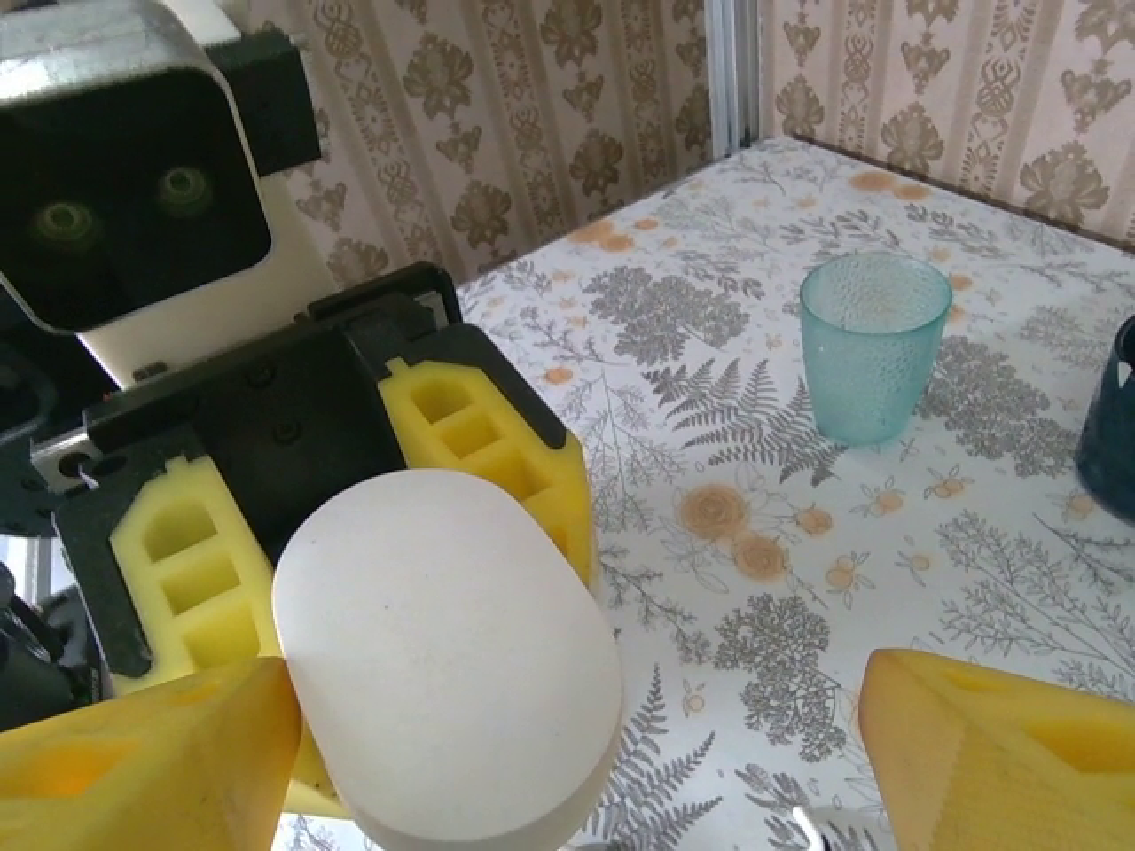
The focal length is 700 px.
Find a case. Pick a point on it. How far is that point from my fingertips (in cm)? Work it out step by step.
Where the fingertips would meet: at (581, 688), depth ≈ 9.3 cm
Case: at (444, 658), depth ≈ 8.9 cm
Ahead = object depth − fingertip depth = 8.9 − 9.3 = -0.4 cm
Right of the fingertips ≈ -1.8 cm
Down from the fingertips ≈ -0.6 cm
Distance = √(ahead² + right² + down²) = √((-0.4)² + (-1.8)² + (-0.6)²) = 1.9 cm
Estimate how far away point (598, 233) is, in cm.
67.5
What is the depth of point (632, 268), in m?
0.619
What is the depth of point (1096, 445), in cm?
35.2
